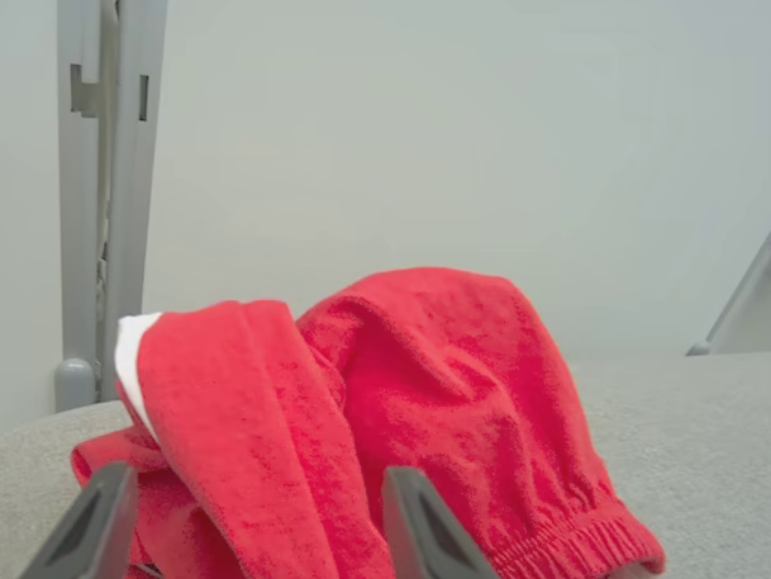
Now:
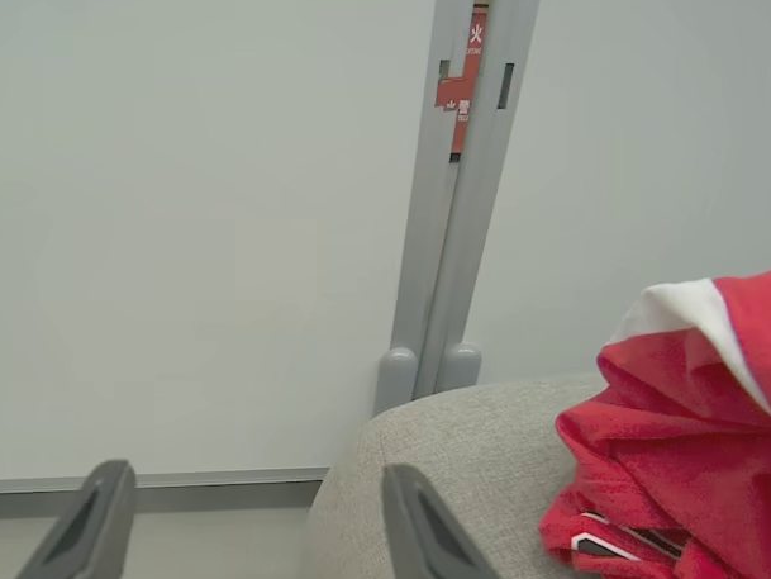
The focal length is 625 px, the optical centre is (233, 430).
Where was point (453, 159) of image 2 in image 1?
[101, 169]
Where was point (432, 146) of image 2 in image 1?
[75, 154]
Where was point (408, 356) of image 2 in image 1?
[83, 367]
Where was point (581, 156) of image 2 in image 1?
[225, 174]
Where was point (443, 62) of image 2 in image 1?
[74, 67]
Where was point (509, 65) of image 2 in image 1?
[144, 77]
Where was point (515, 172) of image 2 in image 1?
[165, 186]
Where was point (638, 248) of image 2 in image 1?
[288, 264]
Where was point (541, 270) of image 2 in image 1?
[202, 282]
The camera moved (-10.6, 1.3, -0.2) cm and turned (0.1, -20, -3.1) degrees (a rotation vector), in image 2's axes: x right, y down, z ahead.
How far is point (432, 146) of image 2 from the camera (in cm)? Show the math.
Match in image 1: (75, 154)
Lens distortion: small
Without the rotation = (75, 154) rotated by (-0.1, 20, 3.1) degrees = (311, 159)
Parallax in x = 311 - 432 = -121 px
Pixels from centre = 311 - 233 = 78 px
Depth = (focal length * move right - pixels from centre * move ahead) / parallax = (625 * (-10.6) - 78 * (-0.2)) / (-121) = (-6625 - (-15.6)) / (-121) = -6609.4 / (-121) = 54.6 cm
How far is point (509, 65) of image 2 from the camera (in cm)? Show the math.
Match in image 1: (144, 77)
Lens distortion: too large to triangulate
Depth ≈ 50.4 cm
